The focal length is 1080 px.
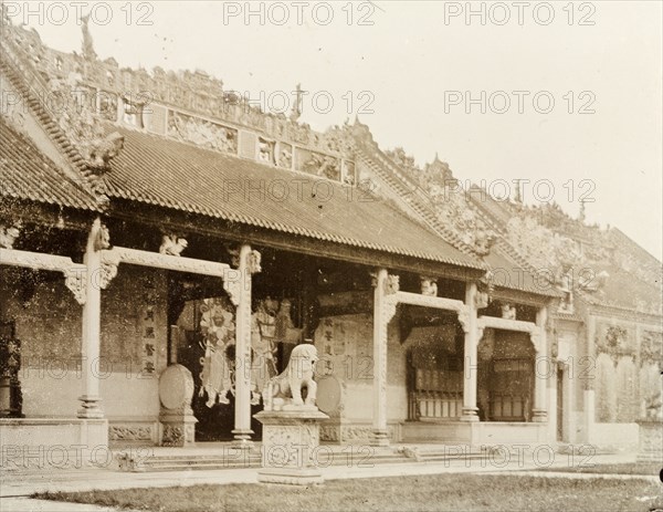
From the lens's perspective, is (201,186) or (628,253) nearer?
(201,186)

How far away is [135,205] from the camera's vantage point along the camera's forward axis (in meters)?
16.8

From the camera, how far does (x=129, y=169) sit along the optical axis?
59.5 ft

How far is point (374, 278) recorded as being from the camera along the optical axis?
2102cm

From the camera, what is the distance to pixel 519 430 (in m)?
24.5

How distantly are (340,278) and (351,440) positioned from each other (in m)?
3.61

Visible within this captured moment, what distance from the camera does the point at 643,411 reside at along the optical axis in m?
30.1

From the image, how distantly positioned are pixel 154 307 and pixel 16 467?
6075mm

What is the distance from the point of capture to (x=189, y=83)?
22.0 metres

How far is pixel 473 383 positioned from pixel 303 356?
400 inches

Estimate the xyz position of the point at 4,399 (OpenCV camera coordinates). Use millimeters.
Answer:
(-5182, 2280, 17188)

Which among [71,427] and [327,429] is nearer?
[71,427]

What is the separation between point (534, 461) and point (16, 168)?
11.8 m

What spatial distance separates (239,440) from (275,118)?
27.8ft

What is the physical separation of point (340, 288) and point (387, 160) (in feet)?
14.8

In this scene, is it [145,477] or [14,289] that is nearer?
[145,477]

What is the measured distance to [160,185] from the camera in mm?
17938

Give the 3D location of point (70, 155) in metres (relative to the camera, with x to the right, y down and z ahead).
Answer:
(-4.03, -1.55, 16.69)

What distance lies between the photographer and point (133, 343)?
19.5 meters

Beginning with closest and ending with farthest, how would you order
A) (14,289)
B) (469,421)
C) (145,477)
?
(145,477) → (14,289) → (469,421)

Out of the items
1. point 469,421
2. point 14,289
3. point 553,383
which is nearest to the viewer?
point 14,289

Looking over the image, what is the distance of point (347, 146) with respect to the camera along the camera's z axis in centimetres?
2575

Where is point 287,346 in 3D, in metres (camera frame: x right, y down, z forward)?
(-0.92, 1.91, 22.83)
